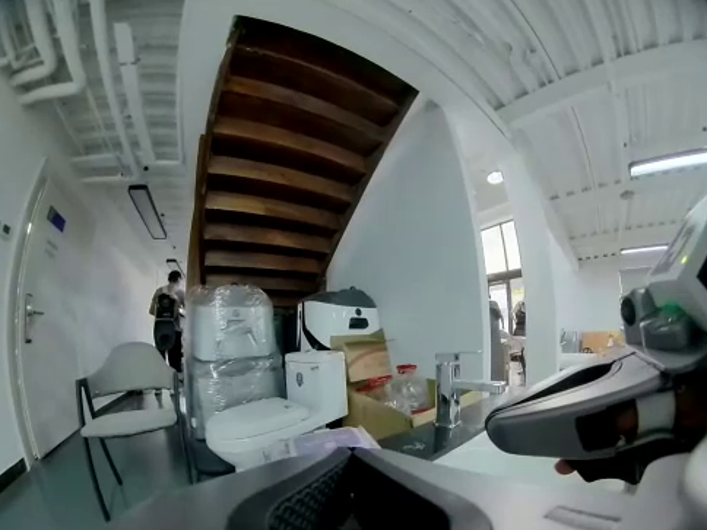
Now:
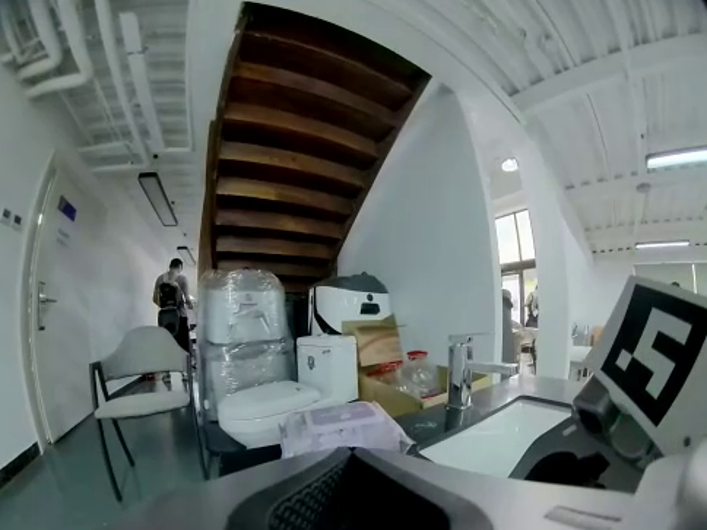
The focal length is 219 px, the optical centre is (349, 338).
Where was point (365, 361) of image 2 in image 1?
[354, 376]
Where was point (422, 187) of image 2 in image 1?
[409, 202]
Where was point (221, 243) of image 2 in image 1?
[210, 257]
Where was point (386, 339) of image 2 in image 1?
[375, 354]
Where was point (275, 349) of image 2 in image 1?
[263, 366]
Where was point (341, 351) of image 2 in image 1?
[329, 367]
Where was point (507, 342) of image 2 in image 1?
[496, 352]
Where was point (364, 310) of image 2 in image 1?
[353, 324]
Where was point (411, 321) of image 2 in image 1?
[399, 336]
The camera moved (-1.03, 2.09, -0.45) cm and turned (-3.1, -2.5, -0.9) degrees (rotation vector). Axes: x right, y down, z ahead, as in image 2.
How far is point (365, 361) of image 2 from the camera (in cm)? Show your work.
Same point in image 1: (354, 376)
Lens distortion: small
Corrected for the turn = (354, 376) rotated by (3.1, 2.5, 0.9) degrees = (363, 364)
Shift in y = 364 - 361 = 3 px, too small to triangulate
Estimated depth: about 118.9 cm
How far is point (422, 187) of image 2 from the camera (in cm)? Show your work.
Same point in image 1: (409, 202)
Lens distortion: too large to triangulate
Estimated depth: about 131.0 cm
